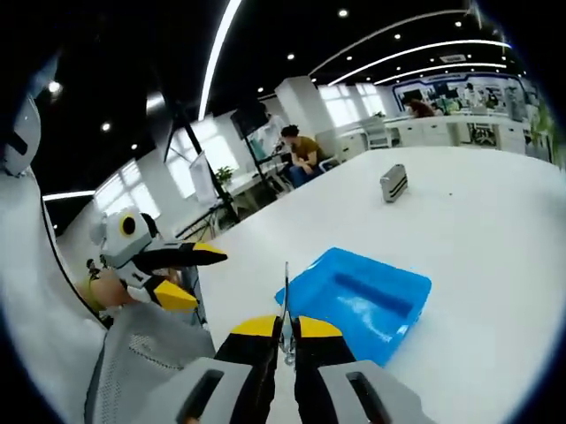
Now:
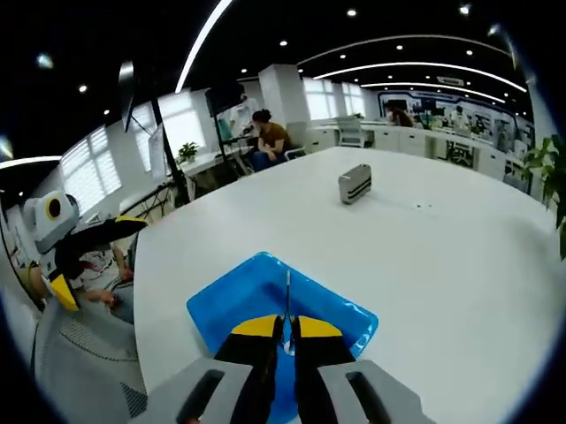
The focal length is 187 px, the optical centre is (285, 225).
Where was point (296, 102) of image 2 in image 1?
[318, 112]
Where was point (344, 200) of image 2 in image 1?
[387, 199]
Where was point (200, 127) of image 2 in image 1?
[231, 150]
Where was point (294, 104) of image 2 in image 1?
[316, 115]
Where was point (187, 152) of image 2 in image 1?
[223, 176]
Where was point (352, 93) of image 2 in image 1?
[368, 92]
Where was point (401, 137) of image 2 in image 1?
[424, 129]
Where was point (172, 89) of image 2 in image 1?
[195, 117]
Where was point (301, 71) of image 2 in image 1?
[314, 80]
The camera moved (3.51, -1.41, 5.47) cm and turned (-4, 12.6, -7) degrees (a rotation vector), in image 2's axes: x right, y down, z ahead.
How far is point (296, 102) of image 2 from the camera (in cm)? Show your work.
Match in image 1: (318, 112)
Lens distortion: too large to triangulate
Estimated depth: about 324.1 cm
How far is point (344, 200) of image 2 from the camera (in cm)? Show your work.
Match in image 1: (387, 199)
Lens distortion: too large to triangulate
Estimated depth: about 40.7 cm
